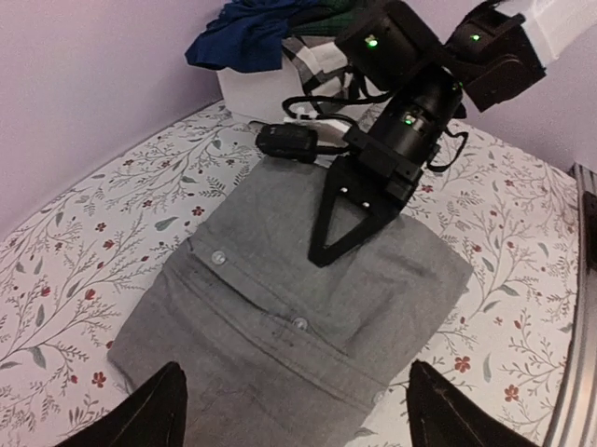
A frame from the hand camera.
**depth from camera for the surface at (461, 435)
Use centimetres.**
roughly 5.6 centimetres

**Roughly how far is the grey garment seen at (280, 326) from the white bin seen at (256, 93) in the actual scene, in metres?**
roughly 0.367 metres

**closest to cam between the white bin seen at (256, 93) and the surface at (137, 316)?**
the surface at (137, 316)

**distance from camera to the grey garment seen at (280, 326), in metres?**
roughly 0.244 metres

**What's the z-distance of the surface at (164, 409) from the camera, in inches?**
roughly 2.9 inches

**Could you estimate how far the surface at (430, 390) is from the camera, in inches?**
roughly 2.9 inches

